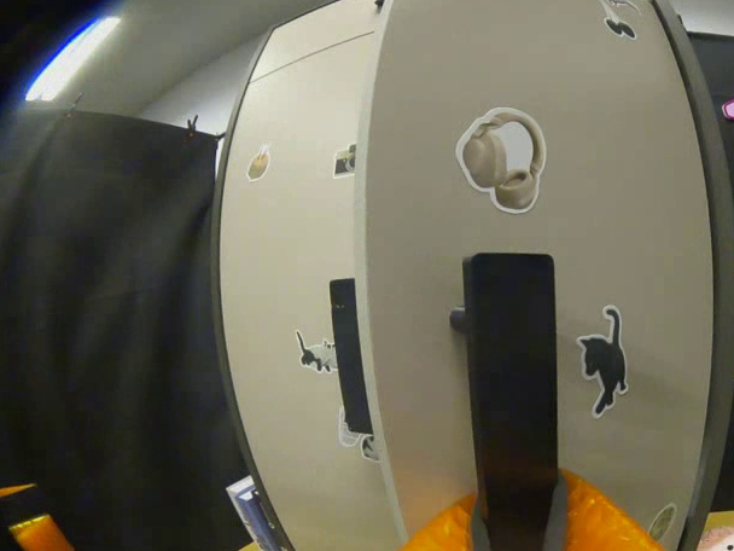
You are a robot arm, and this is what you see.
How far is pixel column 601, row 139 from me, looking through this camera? 5.3 in
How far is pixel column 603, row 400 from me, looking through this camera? 4.8 in
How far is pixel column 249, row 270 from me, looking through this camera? 10.7 in
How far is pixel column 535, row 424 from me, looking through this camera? 3.6 in
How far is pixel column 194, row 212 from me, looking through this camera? 39.0 in
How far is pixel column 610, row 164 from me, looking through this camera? 5.3 in
